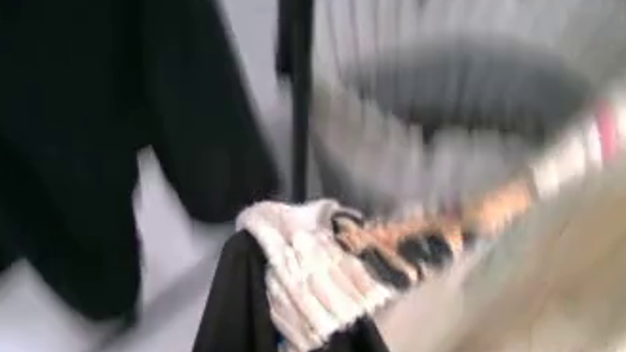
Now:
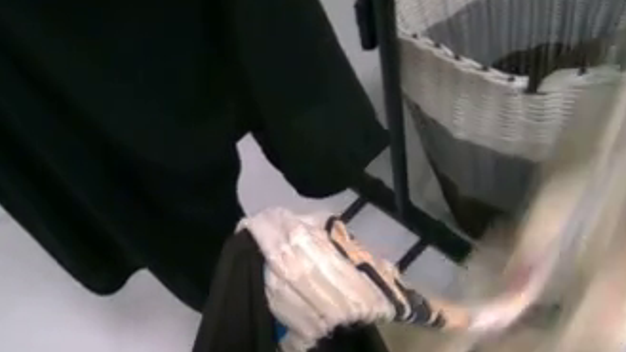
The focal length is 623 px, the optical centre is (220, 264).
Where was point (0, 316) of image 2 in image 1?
out of view
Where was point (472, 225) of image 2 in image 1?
hidden
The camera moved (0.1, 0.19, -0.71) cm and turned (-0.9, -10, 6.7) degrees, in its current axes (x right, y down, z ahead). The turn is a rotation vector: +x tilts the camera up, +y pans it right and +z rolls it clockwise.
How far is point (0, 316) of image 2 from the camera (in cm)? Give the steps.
Match in image 1: out of view, so can't triangulate
Depth ≈ 126.3 cm
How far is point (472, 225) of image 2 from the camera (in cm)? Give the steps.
Match in image 1: hidden, so can't triangulate
Depth ≈ 101.6 cm
